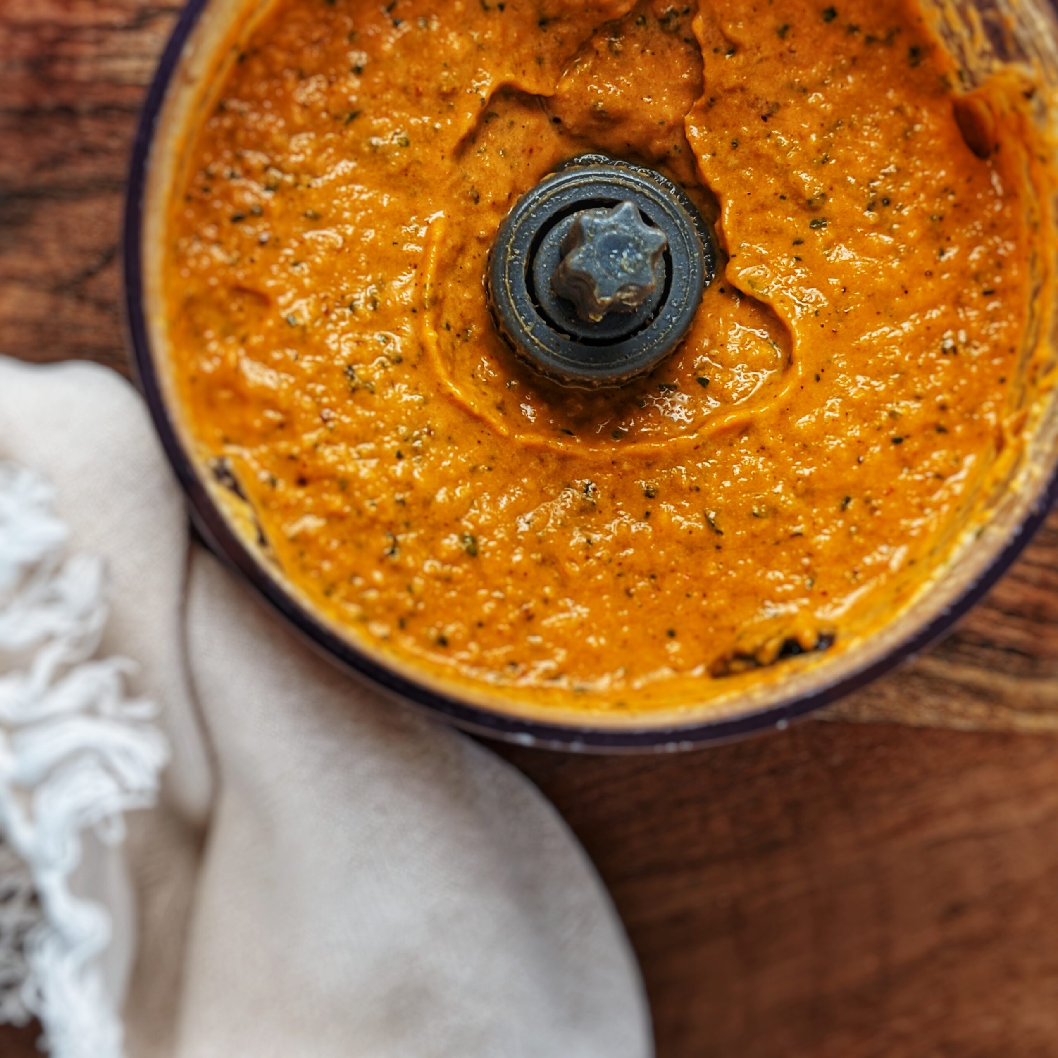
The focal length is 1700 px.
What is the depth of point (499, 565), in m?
0.267
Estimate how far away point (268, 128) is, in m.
0.261
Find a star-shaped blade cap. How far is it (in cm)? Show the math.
Pixel: (609, 261)
Endpoints: (573, 307), (642, 218)
Apparent size = √((642 - 573)² + (307 - 218)²) = 113 px
True size ≈ 1.7 cm
Depth = focal length · true size / apparent size = 1700 · 1.7 / 113 = 25.6 cm
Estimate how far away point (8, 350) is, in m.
0.294
